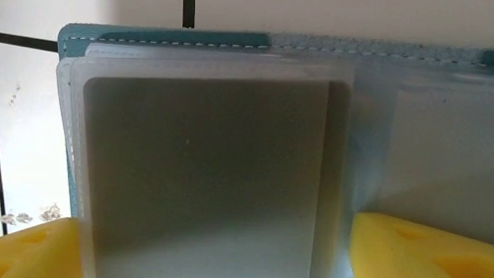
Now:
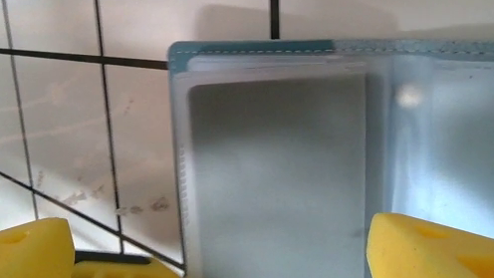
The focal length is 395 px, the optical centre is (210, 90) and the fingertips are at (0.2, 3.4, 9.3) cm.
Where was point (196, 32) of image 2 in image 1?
[97, 11]
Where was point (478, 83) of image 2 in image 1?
[449, 98]
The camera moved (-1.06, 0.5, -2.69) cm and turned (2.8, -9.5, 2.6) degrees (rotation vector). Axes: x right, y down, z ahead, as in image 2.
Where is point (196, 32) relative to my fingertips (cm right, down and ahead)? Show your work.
Same point in image 1: (97, 11)
Lens distortion: small
With the camera's turn undone = (97, 11) rotated by (-2.8, 9.5, -2.6) degrees = (163, 37)
Disparity in x = 163 - 196 = -33 px
Pixels from centre = 163 - 210 = -47 px
Depth = (focal length * move right - pixels from centre * move ahead) / disparity = (395 * (-1.06) - (-47) * (-2.69)) / (-33) = (-418.7 - 126.43) / (-33) = -545.13 / (-33) = 16.5 cm
Right of the camera = (x - centre x) * depth / focal length = (196 - 210) * 16.5 / 395 = -0.6 cm
Down from the camera = (y - centre y) * depth / focal length = (32 - 90) * 16.5 / 395 = -2.4 cm
From the fingertips = (right, down, depth) - fingertips = (-0.6, -2.4, 16.5) - (0.2, 3.4, 9.3) = (-0.8, -5.8, 7.2) cm
Between the fingers? no
